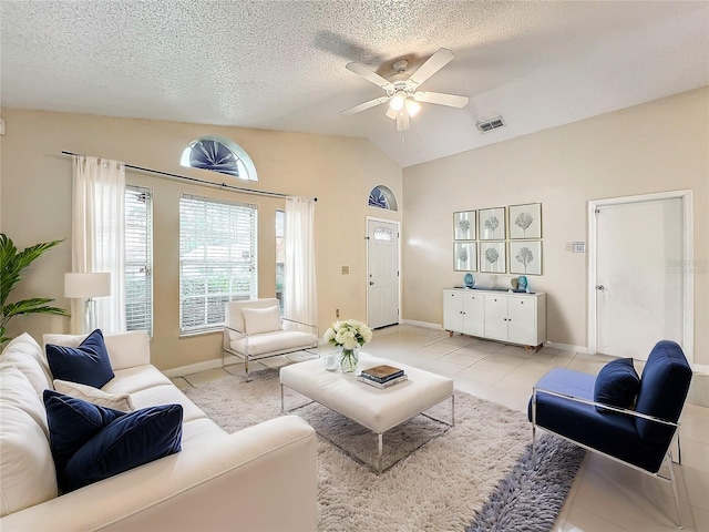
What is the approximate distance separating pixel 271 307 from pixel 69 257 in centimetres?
207

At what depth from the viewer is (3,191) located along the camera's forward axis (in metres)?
2.77

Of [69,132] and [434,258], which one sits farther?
[434,258]

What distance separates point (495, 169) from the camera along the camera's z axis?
5.26m

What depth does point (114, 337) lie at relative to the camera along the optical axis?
271 centimetres

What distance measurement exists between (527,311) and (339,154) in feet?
12.3

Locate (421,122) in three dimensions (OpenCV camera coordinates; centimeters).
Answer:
(106, -226, 508)

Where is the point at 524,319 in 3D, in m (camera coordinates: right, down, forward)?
(2.40, 0.76, 4.55)

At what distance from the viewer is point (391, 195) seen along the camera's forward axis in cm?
648

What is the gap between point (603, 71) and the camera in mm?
3596

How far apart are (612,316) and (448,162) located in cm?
346

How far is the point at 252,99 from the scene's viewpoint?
10.9 ft

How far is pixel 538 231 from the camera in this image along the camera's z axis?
483 cm

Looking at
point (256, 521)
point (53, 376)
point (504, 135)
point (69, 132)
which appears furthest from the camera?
point (504, 135)

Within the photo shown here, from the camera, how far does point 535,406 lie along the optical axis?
2.11 meters

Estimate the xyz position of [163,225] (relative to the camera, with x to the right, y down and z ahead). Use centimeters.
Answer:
(-213, -45, 359)

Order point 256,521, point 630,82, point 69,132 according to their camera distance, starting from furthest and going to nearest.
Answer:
point 630,82 > point 69,132 > point 256,521

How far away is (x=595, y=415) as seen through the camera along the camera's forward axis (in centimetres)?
189

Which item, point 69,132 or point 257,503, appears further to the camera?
point 69,132

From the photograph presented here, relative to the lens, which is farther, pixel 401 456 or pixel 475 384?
pixel 475 384

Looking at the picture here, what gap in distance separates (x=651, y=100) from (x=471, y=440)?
4.56 meters

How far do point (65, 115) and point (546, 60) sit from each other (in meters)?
4.76

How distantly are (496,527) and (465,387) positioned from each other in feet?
5.87
